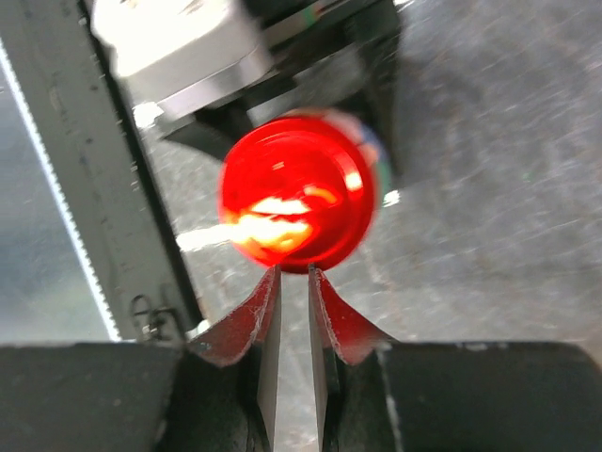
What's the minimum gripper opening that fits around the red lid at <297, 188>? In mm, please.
61 millimetres

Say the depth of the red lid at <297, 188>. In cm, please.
14.0 centimetres

